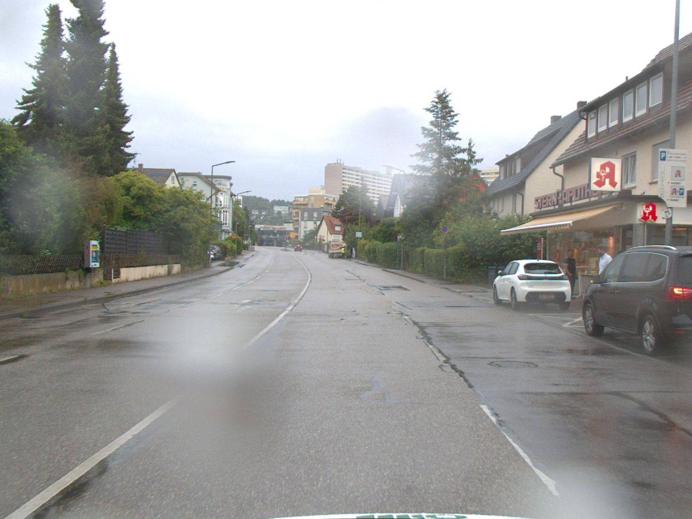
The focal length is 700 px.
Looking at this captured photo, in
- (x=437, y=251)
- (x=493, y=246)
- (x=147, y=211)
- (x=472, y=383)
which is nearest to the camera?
(x=472, y=383)

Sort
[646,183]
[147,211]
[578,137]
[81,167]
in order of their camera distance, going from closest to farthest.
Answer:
[646,183], [81,167], [578,137], [147,211]

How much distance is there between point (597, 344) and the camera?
12.6 metres

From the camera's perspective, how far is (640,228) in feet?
72.8

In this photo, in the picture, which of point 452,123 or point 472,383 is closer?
point 472,383

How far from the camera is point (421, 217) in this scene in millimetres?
55585

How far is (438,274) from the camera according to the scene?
44.0m

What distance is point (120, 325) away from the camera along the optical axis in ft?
50.0

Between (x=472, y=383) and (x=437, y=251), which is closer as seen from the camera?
(x=472, y=383)

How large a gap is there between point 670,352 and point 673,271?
1348mm

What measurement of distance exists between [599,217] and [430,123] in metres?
33.3

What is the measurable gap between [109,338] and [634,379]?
8.99 m

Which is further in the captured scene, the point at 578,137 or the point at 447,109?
the point at 447,109

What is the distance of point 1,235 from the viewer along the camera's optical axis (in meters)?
21.8

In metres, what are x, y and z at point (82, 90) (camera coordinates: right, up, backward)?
(-13.40, 8.22, -36.14)

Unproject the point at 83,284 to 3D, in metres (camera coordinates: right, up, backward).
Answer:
(-10.24, -0.92, -27.72)

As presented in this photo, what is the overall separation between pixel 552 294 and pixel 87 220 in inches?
746

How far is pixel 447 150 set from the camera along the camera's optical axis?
5617 centimetres

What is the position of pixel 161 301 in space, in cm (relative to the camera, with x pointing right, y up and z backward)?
(-607, -130, -2324)

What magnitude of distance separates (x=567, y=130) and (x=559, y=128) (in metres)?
3.12

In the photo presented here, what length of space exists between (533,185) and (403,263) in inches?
769

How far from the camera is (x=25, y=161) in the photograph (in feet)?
71.8

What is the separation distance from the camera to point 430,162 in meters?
57.9
